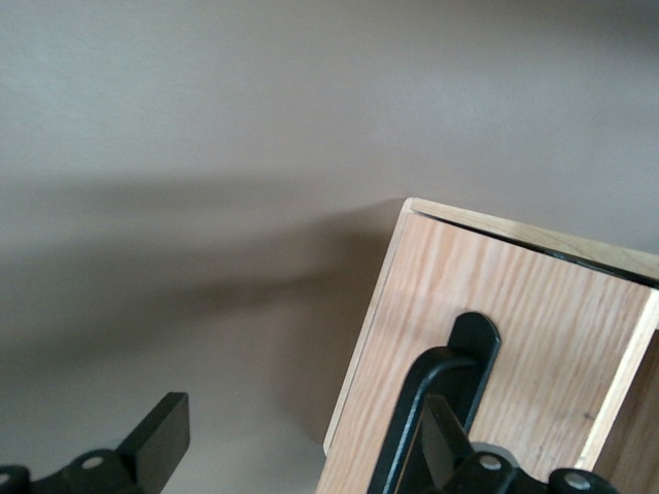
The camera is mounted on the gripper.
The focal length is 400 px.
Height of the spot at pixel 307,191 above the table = 0.0 centimeters
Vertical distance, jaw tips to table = 25.5 centimeters
